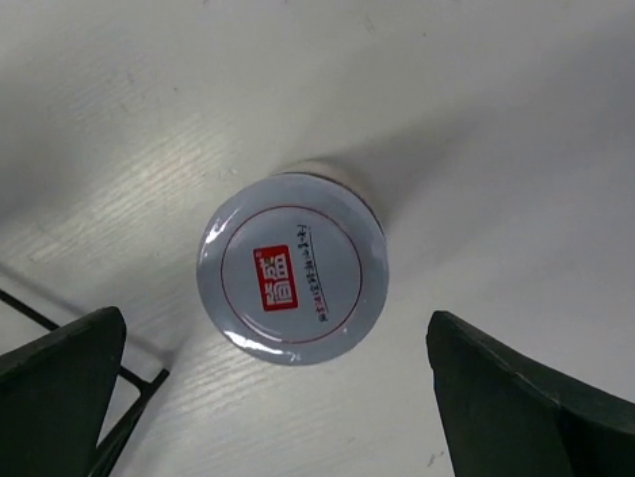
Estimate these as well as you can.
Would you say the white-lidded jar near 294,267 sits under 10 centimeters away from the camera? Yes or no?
no
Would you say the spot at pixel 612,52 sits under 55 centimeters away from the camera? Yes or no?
yes
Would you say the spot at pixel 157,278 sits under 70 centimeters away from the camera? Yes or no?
yes
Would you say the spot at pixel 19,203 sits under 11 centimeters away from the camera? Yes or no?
no
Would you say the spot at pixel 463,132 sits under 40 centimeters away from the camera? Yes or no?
yes
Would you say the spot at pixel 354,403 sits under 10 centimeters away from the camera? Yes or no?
no
